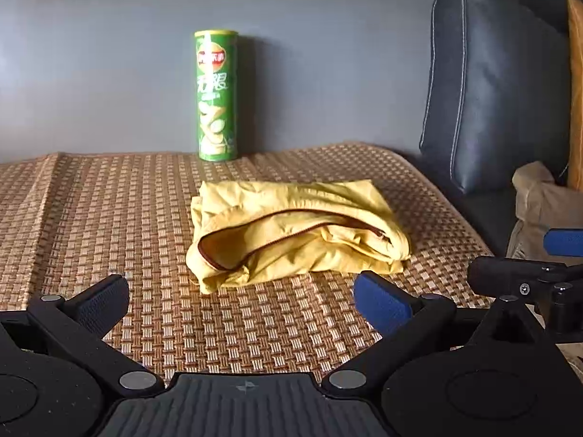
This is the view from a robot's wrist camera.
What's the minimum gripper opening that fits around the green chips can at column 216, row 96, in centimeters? 6.3 centimeters
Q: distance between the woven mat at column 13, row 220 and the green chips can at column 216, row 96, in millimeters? 351 millimeters
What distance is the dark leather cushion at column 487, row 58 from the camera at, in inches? 18.1 inches
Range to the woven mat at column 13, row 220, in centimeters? 42.0 centimeters
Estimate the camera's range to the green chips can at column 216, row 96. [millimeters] 524 millimeters
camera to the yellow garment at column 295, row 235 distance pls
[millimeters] 374 millimeters
